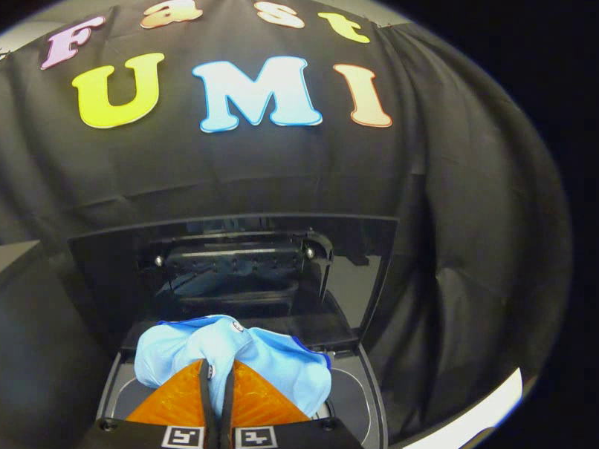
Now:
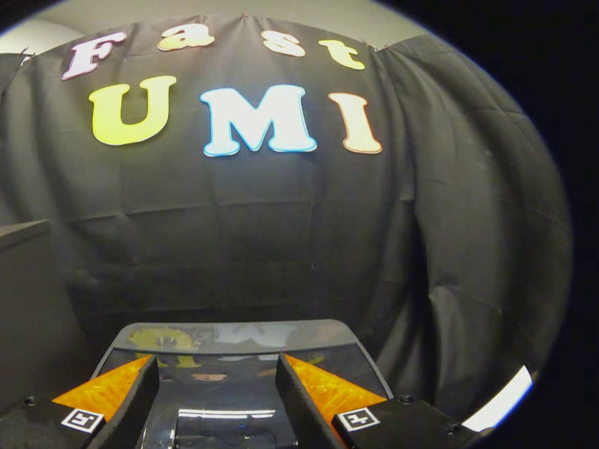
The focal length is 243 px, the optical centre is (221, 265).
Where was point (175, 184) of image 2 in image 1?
[173, 163]
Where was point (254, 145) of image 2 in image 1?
[254, 119]
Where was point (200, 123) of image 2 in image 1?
[194, 98]
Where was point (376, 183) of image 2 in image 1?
[386, 157]
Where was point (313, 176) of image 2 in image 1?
[320, 150]
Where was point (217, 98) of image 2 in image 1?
[211, 71]
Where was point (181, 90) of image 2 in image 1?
[171, 67]
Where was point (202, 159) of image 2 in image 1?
[199, 135]
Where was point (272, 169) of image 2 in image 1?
[275, 143]
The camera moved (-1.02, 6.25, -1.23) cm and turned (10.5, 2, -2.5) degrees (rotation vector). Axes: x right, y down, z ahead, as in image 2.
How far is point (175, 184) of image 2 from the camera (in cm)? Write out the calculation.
Match in image 1: (173, 163)
Lens distortion: too large to triangulate
Depth ≈ 70.4 cm
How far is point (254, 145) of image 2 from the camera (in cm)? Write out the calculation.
Match in image 1: (254, 119)
Lens distortion: too large to triangulate
Depth ≈ 65.5 cm
